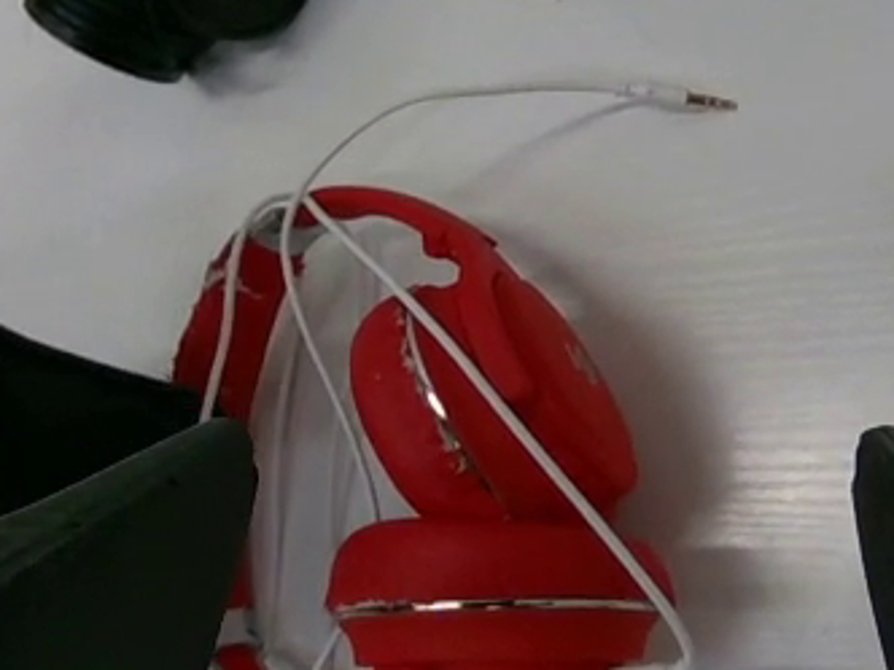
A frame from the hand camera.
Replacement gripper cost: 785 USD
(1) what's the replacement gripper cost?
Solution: 785 USD
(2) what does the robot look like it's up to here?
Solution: Probably reaching to pick something up
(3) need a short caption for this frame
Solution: Worn red headphones with a white cable
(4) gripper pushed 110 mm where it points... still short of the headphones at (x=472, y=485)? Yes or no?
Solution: No.
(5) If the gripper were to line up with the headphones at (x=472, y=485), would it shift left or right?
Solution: left
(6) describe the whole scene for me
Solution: A pair of worn red headphones lies on a white surface, with a white audio cable draped over it and its plug lying free. Dark gripper fingers show at the left and right edges. Part of a black object is visible at the top left.
